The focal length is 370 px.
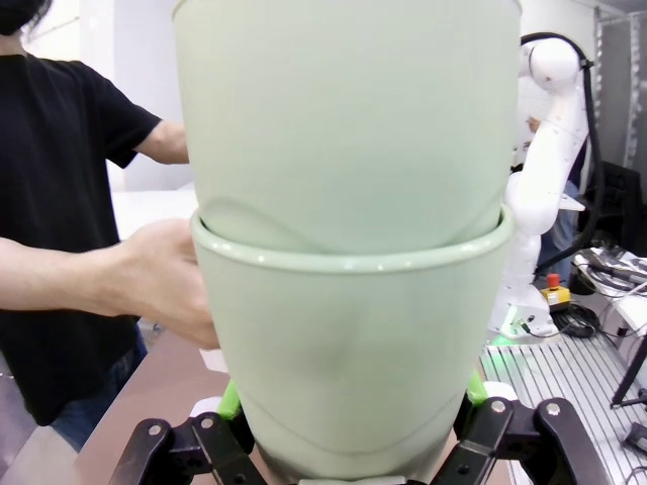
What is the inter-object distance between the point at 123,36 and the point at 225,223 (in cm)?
213.5

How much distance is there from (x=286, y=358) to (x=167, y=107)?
244.4 cm

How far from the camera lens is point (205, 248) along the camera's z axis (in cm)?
6.9

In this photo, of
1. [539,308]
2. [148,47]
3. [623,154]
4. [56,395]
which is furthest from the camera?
[623,154]

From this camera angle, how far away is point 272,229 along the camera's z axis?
6.2 cm

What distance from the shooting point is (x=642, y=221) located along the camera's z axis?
2220 millimetres

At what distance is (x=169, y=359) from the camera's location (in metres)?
0.610

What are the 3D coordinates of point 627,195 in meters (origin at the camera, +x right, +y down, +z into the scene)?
(2.293, -0.417, 2.098)

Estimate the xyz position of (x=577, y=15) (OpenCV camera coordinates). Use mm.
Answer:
(2626, -2451, 2588)

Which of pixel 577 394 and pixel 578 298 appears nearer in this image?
pixel 577 394

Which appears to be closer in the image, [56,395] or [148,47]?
[56,395]

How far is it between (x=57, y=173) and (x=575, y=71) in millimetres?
953

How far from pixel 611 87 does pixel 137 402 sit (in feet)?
13.825

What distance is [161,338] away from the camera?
0.660 meters

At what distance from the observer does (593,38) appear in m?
2.649

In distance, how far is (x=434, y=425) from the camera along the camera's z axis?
0.085m

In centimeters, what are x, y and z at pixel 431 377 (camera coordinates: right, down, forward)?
(2.3, 2.7, 7.4)

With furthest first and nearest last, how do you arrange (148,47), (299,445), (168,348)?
1. (148,47)
2. (168,348)
3. (299,445)

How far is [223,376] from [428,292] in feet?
1.921

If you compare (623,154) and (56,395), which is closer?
(56,395)

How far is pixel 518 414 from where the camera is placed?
0.291ft

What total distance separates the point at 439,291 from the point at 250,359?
42 mm

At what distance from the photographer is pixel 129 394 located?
518 mm
